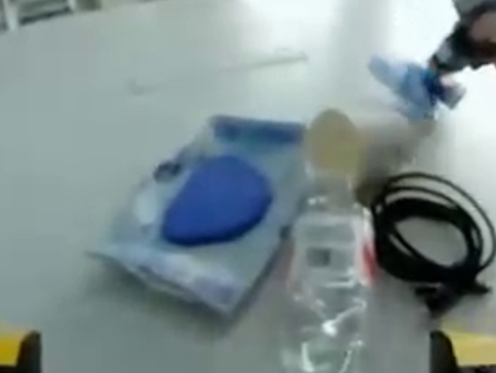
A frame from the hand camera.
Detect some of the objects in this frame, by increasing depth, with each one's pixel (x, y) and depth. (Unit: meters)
blue plastic package: [219, 276], 0.241 m
blue plastic package: [419, 92], 0.411 m

